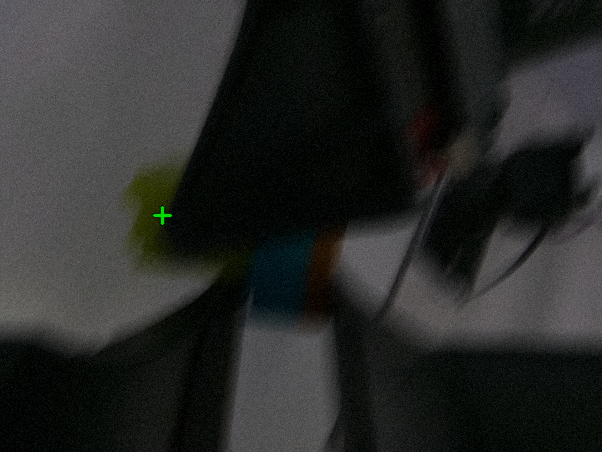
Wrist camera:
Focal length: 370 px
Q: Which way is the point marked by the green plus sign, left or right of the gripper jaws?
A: left
